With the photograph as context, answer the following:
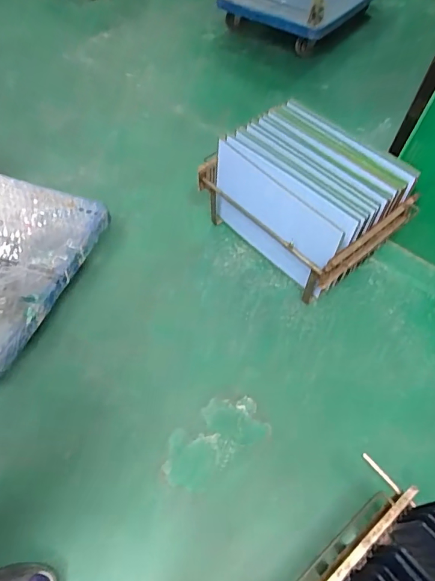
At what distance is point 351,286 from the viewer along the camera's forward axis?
131.5 centimetres

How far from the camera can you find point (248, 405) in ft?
3.546

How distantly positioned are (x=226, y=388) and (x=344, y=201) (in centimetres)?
57.4

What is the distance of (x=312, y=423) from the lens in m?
1.053

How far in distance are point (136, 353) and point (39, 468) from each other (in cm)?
37.0

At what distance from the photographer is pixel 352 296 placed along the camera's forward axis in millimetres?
1290

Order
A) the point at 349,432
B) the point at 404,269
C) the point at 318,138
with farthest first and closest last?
1. the point at 404,269
2. the point at 318,138
3. the point at 349,432

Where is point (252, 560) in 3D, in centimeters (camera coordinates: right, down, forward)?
(7.4, 57.0, 87.4)

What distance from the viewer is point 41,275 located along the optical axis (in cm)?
107.4

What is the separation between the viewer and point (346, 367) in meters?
1.124

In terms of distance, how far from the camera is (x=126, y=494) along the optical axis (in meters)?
0.974

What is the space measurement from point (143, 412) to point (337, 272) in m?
0.625

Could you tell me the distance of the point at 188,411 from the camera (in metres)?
1.048

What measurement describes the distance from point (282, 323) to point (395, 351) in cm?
32.6

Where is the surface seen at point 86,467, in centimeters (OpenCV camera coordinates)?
(-32.4, 43.6, 101.9)

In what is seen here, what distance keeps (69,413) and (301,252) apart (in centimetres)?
74.9

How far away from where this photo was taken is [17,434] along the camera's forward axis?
106.0 cm

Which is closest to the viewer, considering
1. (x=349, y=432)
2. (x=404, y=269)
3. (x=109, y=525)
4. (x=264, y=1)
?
(x=109, y=525)

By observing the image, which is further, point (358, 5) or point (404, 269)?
point (358, 5)

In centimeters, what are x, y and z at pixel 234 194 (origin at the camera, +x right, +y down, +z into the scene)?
(4.9, -27.3, 117.8)

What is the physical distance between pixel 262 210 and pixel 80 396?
704 millimetres

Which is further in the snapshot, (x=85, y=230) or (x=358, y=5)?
(x=358, y=5)

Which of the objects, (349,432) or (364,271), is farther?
(364,271)
